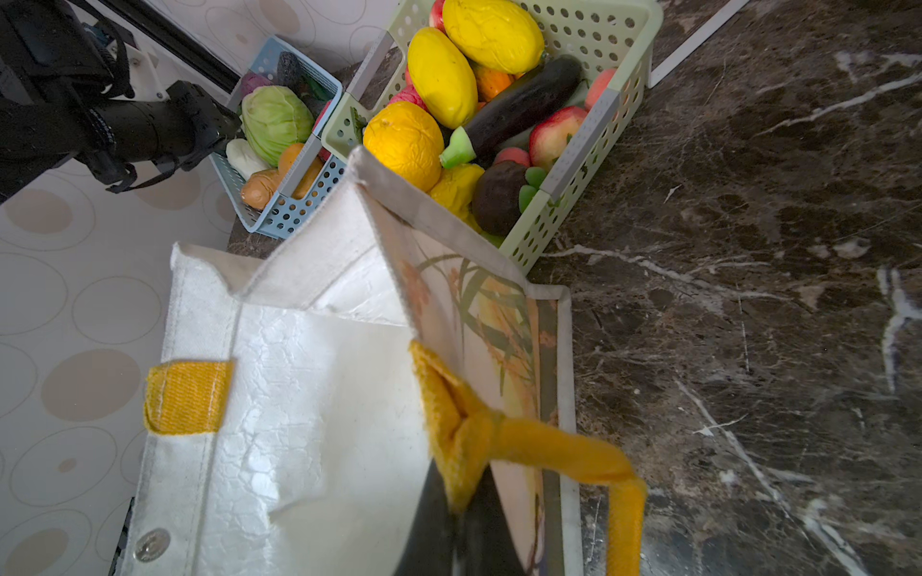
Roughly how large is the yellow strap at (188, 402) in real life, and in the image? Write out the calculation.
True size ≈ 4.0 cm
Endpoints: (188, 361), (188, 434)
Size in pixels = 434 - 361 = 73 px
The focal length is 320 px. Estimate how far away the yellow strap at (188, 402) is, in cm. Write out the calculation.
Depth = focal length × true size / size in pixels = 320 × 4.0 / 73 = 17.5 cm
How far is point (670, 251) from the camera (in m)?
0.259
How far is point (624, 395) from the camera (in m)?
0.251
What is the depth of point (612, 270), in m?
0.276
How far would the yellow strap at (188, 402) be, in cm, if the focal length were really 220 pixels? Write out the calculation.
Depth = focal length × true size / size in pixels = 220 × 4.0 / 73 = 12.1 cm
